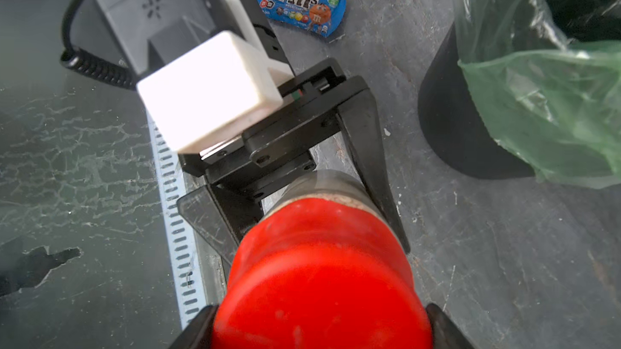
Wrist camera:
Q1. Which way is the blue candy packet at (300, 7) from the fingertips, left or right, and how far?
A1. Left 3.1 centimetres.

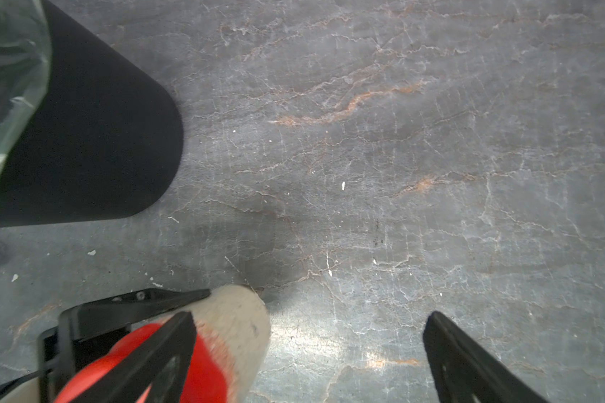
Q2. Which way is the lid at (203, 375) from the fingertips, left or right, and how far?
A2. Left 5.3 centimetres.

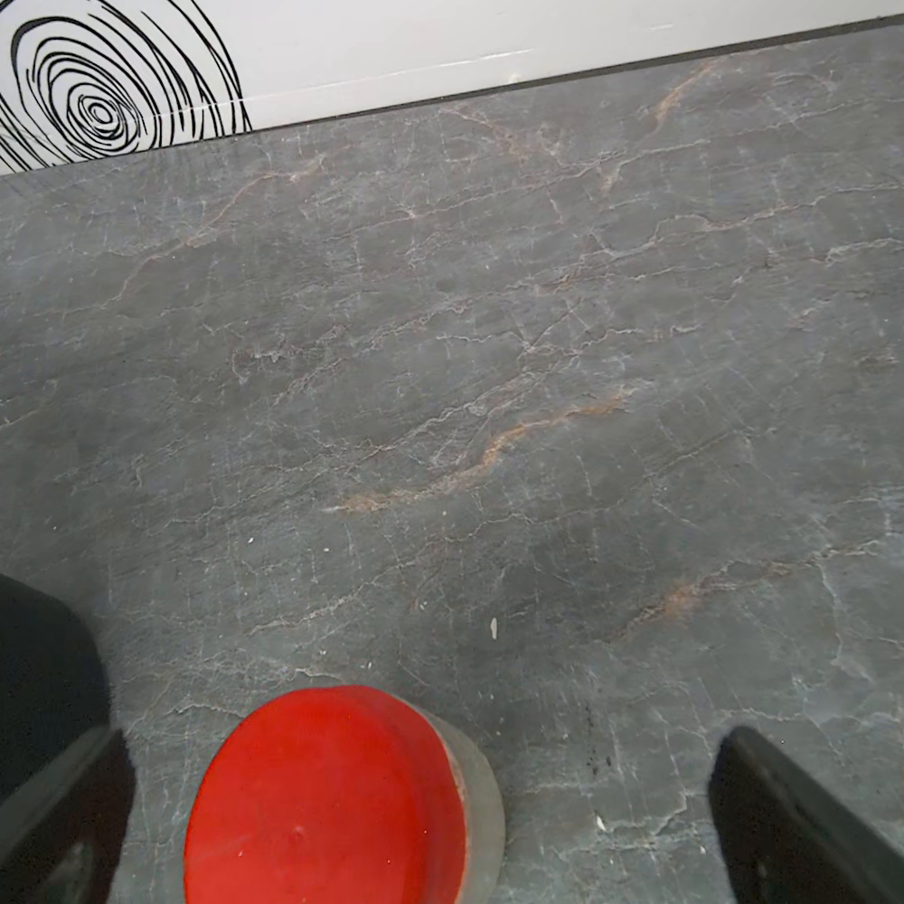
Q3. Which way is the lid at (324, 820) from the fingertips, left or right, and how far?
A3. Left 2.5 centimetres.

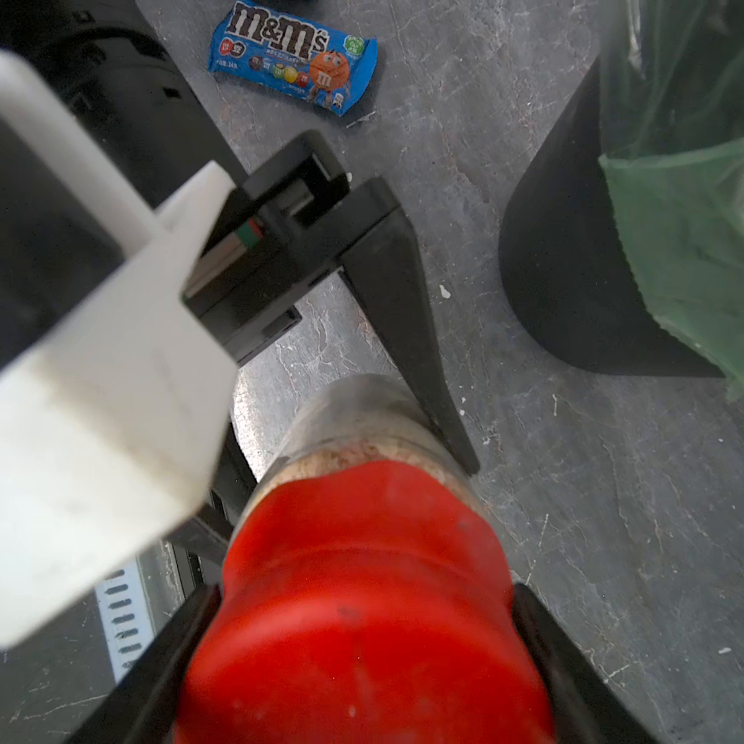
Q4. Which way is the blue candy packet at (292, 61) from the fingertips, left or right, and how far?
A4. Left 5.4 centimetres.

